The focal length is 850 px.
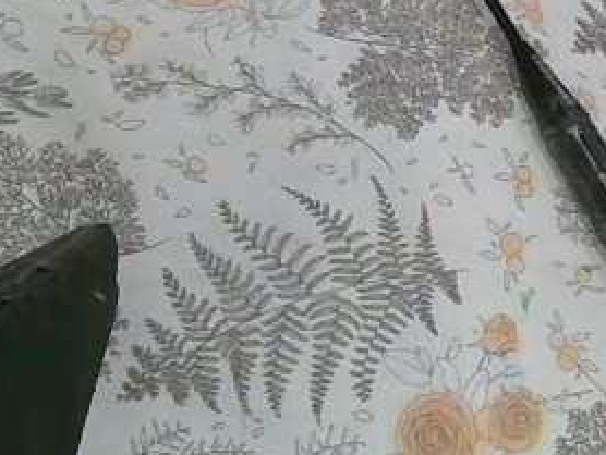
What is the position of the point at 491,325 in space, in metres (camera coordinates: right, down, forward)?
(0.089, 0.045, 0.399)

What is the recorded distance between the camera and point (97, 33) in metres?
0.365

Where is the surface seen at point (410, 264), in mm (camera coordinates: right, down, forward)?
(50, 16, 392)

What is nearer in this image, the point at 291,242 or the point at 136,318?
the point at 136,318

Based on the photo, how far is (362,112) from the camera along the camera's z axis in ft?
1.302

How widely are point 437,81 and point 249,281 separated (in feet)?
0.448

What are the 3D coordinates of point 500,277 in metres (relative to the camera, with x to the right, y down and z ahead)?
(0.094, 0.023, 0.405)

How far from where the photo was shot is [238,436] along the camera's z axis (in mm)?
356

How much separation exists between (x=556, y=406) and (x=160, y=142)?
8.66 inches

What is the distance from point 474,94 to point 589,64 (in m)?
0.077

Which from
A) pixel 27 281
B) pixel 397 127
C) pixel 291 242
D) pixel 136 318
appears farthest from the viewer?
pixel 397 127

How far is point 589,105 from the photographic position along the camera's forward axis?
0.439m

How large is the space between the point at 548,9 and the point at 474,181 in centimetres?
11.1

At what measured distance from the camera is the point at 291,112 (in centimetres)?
38.6

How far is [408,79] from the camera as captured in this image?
407 mm

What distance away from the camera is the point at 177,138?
1.208 ft

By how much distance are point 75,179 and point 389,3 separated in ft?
0.566

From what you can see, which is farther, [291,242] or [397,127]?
[397,127]

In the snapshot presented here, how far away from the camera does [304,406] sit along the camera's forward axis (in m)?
0.366

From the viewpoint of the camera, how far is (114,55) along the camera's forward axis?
0.365m

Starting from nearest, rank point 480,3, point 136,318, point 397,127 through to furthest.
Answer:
point 136,318 < point 397,127 < point 480,3

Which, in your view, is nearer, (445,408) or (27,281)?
(27,281)

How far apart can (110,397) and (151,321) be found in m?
0.033
